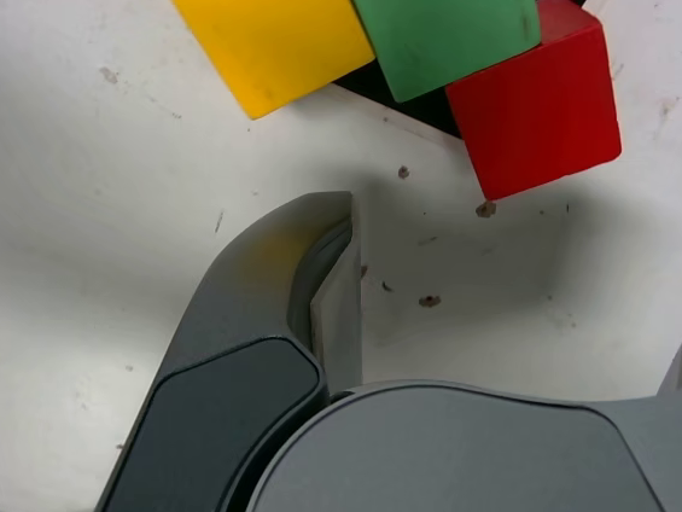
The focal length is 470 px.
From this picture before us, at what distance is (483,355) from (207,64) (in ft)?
0.59

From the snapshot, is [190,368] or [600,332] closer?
[190,368]

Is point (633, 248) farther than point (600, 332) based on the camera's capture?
No

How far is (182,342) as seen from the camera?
7.7 cm

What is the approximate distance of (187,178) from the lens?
18.8cm

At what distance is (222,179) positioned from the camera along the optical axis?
0.615 feet

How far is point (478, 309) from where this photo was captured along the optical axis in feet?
0.72

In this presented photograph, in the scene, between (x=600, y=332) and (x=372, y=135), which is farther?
(x=600, y=332)

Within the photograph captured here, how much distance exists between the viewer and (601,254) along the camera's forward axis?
198mm

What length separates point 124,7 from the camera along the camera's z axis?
152mm

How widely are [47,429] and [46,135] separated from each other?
0.20 m

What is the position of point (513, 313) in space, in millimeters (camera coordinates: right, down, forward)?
(81, 27, 219)

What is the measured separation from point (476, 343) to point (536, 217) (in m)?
0.07

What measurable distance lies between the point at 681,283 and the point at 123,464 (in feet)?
0.75

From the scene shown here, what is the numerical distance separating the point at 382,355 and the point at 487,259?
0.244 ft

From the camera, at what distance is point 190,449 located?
0.203 feet

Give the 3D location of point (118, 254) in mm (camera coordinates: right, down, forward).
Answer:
(-102, -1, 215)

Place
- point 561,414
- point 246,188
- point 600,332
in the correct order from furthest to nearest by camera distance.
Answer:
1. point 600,332
2. point 246,188
3. point 561,414

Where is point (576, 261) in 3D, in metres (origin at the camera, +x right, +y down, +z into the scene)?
(0.101, 0.002, 0.200)

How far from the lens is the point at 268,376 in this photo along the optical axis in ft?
0.23

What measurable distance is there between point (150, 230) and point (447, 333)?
0.14 metres

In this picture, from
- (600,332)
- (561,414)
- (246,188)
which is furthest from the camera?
(600,332)

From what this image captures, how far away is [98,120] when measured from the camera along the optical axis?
0.18 meters
